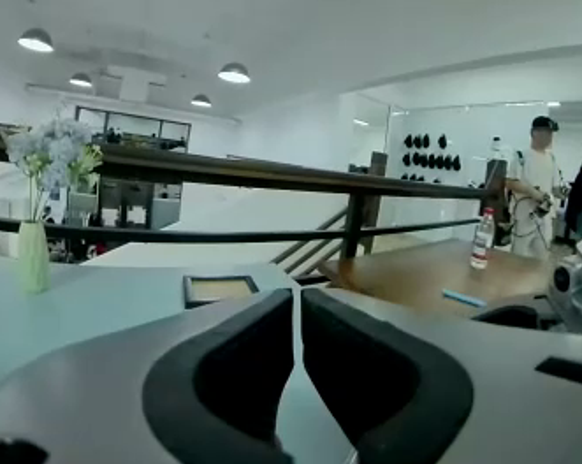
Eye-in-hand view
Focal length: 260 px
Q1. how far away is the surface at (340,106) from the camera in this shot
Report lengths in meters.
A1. 3.62 metres

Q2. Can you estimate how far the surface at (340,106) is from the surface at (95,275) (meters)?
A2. 3.87 metres

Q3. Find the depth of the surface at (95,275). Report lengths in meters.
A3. 0.50 metres

